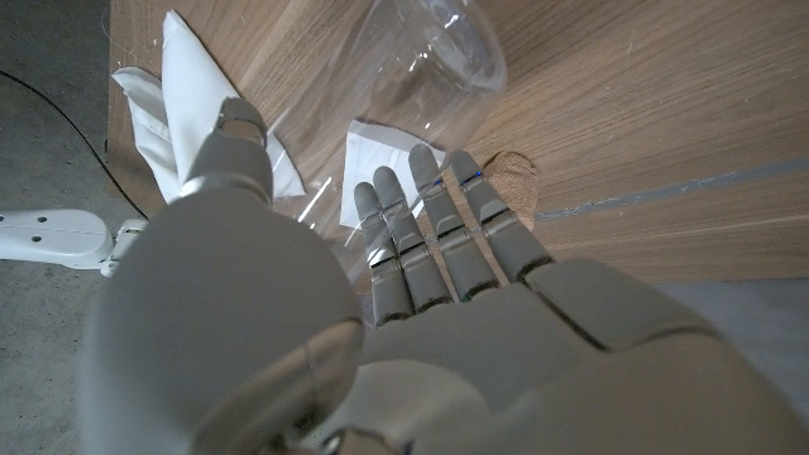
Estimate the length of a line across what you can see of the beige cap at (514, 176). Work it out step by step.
Real span ≈ 6.5 cm
Edges: (496, 154), (537, 204)
Span in the image = √((537 − 496)² + (204 − 154)²) = 65 px
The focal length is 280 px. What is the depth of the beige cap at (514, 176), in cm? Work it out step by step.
Distance = focal length × real span / span in the image = 280 × 6.5 / 65 = 28.0 cm
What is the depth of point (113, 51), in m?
0.30
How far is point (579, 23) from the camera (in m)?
0.19
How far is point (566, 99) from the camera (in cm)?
24.1
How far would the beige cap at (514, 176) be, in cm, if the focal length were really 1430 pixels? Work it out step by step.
Distance = focal length × real span / span in the image = 1430 × 6.5 / 65 = 143.0 cm
